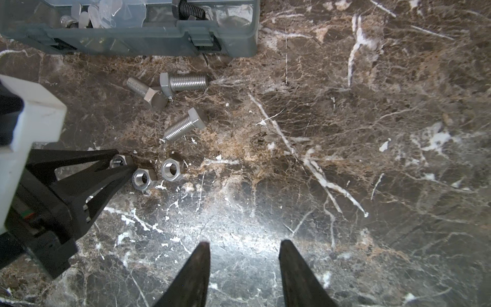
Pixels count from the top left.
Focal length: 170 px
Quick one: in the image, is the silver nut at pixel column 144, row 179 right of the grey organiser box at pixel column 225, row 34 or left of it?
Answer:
Left.
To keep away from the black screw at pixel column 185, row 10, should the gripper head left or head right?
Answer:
Right.
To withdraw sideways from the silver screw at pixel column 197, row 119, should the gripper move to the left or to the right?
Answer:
Right.
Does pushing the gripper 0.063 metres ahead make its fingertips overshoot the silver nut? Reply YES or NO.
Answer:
NO.
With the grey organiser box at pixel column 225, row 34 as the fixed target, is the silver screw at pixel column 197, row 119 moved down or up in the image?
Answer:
Up.
